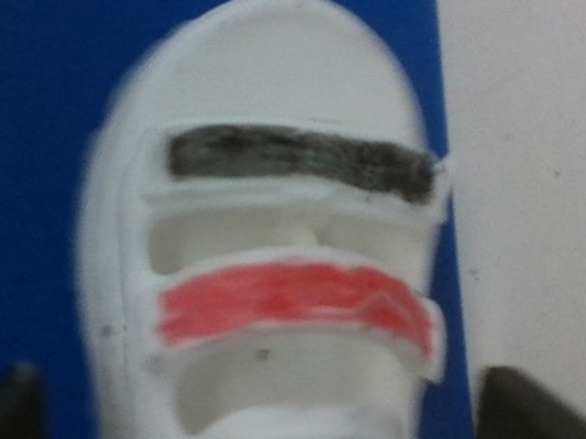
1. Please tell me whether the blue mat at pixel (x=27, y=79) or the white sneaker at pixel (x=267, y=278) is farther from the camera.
blue mat
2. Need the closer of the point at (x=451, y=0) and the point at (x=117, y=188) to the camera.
point at (x=117, y=188)
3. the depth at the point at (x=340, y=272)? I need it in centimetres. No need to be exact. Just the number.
10
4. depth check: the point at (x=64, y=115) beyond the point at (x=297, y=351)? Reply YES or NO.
YES
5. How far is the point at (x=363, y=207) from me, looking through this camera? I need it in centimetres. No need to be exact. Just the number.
10
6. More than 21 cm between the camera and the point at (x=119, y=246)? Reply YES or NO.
NO
